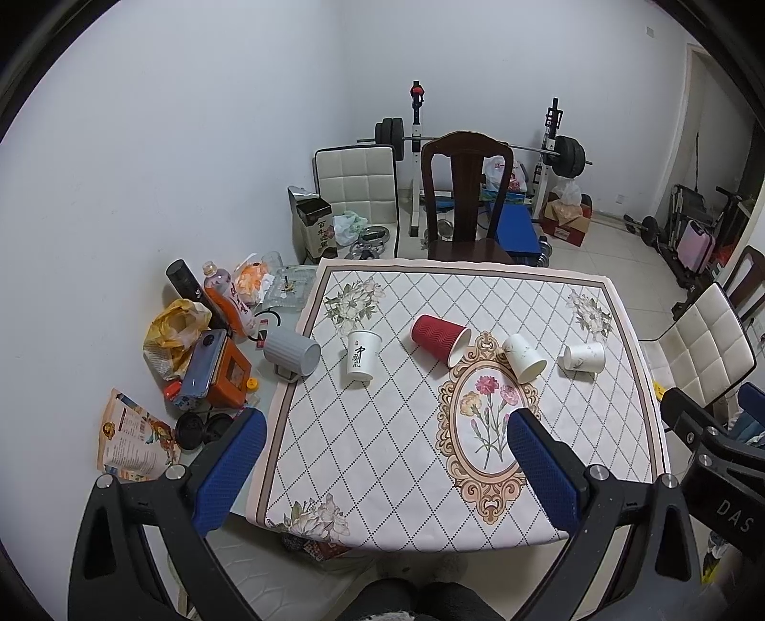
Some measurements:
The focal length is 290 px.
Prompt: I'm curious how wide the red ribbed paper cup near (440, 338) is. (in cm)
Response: Around 7.7 cm, I'd say.

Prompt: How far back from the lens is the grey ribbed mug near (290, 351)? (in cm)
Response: About 58.0 cm.

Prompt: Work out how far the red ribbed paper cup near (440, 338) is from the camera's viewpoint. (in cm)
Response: 57.8 cm.

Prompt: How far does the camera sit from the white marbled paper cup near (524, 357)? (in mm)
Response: It's 544 mm away.

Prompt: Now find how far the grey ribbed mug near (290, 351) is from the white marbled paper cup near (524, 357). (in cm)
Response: About 47.5 cm, straight-line.

